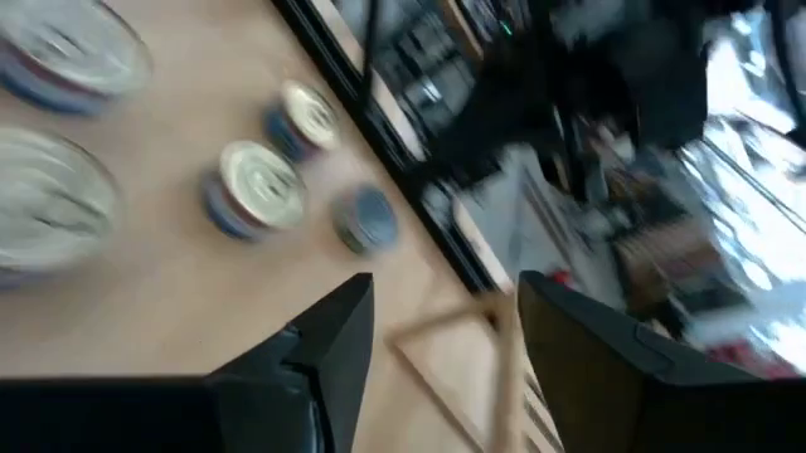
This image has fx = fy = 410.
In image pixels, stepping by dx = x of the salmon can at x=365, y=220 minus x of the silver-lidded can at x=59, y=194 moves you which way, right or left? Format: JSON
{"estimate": "right"}

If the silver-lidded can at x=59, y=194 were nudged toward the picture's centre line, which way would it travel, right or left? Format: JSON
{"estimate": "right"}

